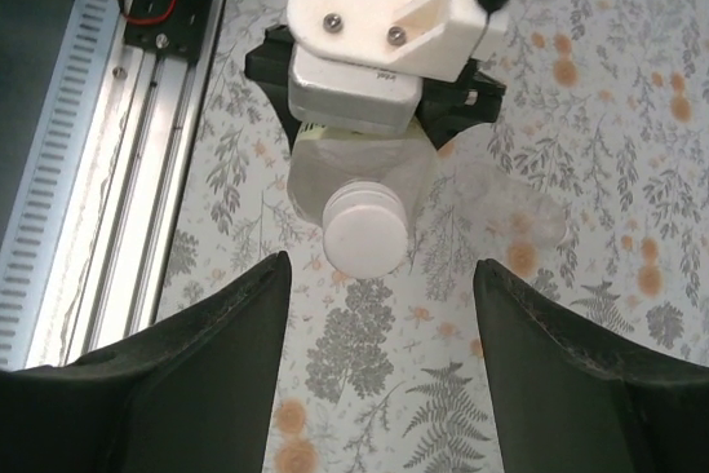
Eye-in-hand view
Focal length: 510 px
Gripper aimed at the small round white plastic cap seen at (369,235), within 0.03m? yes
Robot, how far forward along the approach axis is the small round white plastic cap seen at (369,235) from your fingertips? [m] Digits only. 0.021
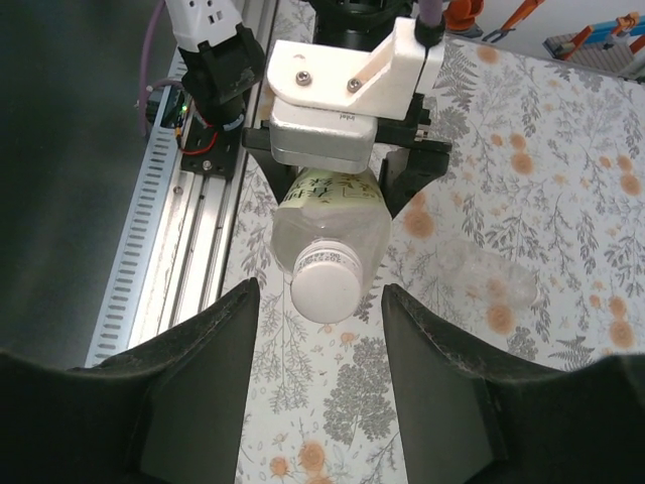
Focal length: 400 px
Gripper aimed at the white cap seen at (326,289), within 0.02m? yes
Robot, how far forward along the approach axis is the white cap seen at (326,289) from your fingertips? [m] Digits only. 0.006
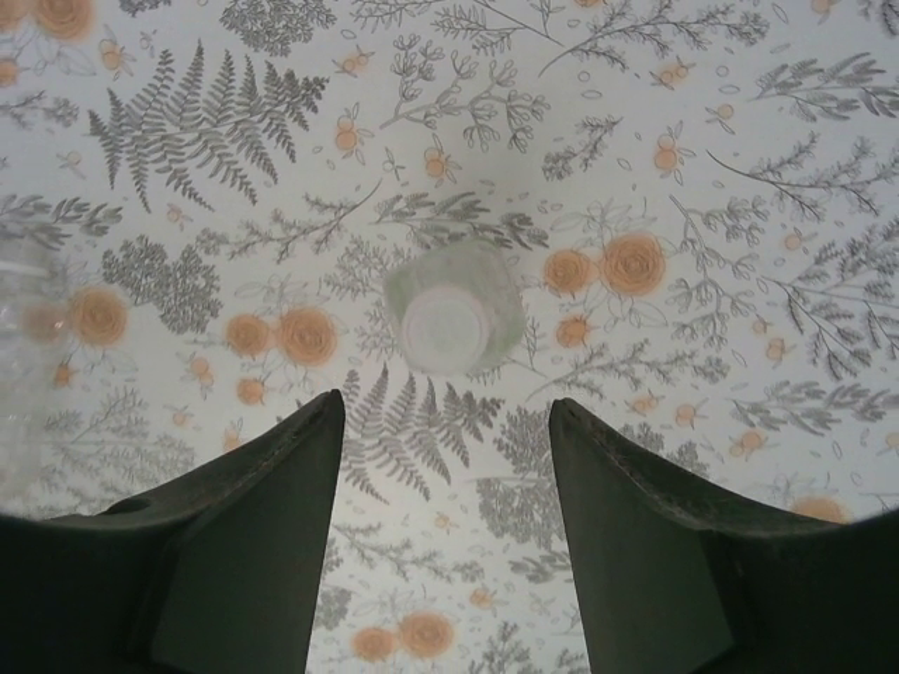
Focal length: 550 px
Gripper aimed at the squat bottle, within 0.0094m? no
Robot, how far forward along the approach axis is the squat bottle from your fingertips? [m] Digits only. 0.054
